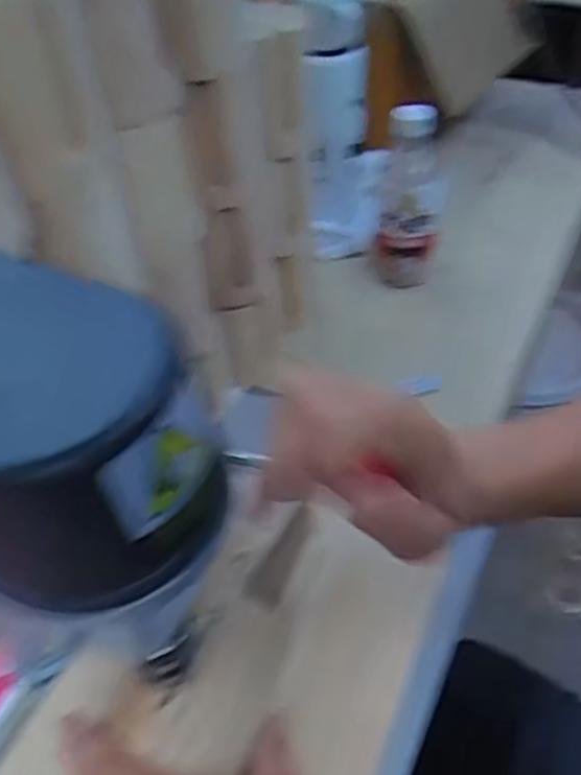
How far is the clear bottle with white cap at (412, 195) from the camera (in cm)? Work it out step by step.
Edge pixels: (423, 103), (400, 288)
Actual size ≈ 19.0 cm
Apparent size = √((423 − 400)² + (288 − 103)²) = 186 px
Focal length ≈ 690 px
Distance from the camera = focal length × actual size ÷ apparent size = 690 × 19.0 ÷ 186 = 70.5 cm
